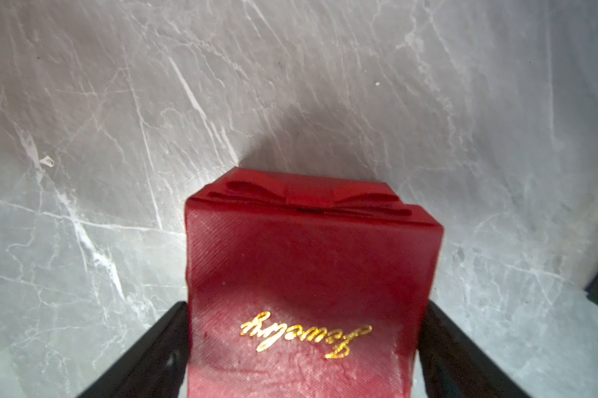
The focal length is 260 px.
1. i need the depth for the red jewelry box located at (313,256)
The camera is 8.5 cm from the red jewelry box.
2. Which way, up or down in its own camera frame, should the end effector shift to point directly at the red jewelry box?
The gripper should go up.
